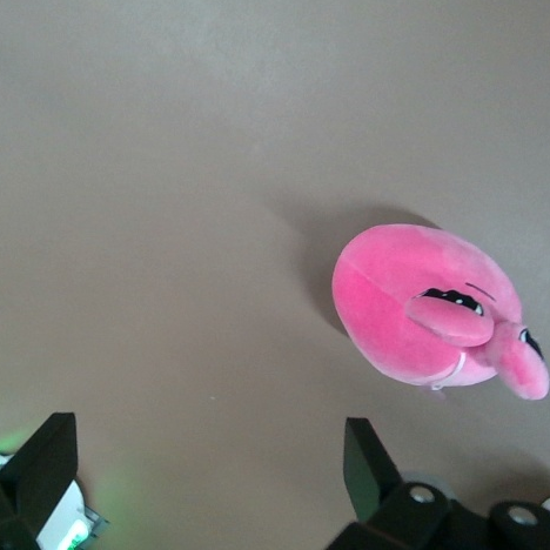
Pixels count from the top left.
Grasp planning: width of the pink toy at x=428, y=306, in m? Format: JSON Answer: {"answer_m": 0.171}
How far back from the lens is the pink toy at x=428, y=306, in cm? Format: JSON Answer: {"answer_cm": 34.6}
